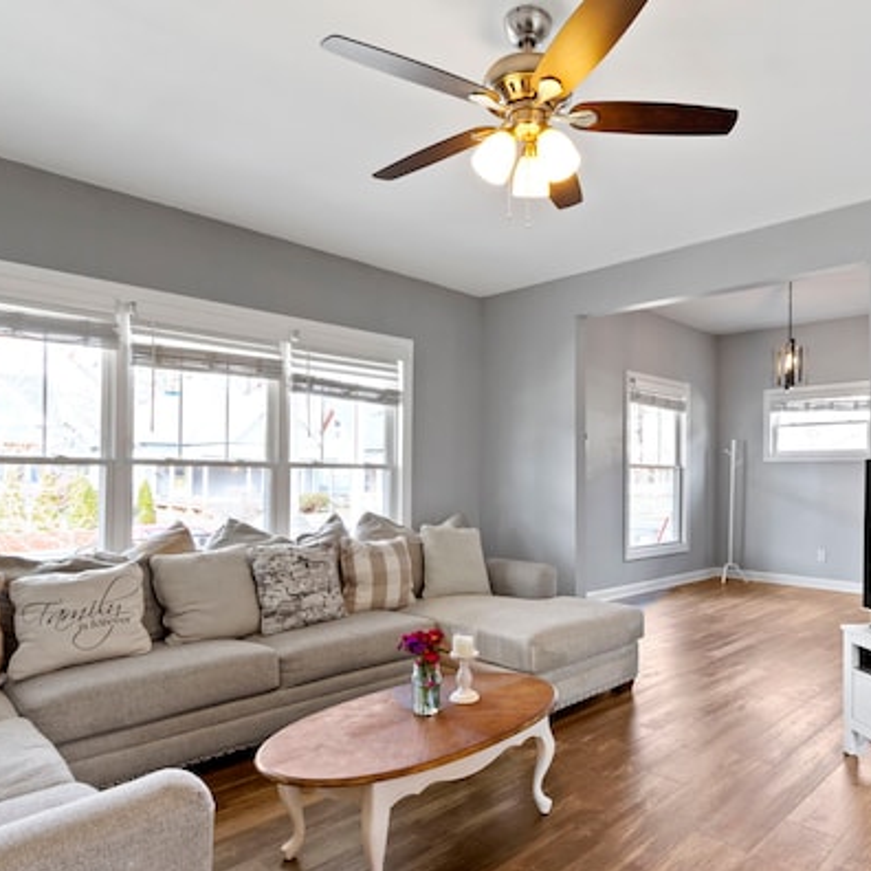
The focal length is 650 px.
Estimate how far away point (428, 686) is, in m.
2.275
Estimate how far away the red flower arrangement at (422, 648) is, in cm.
225.6
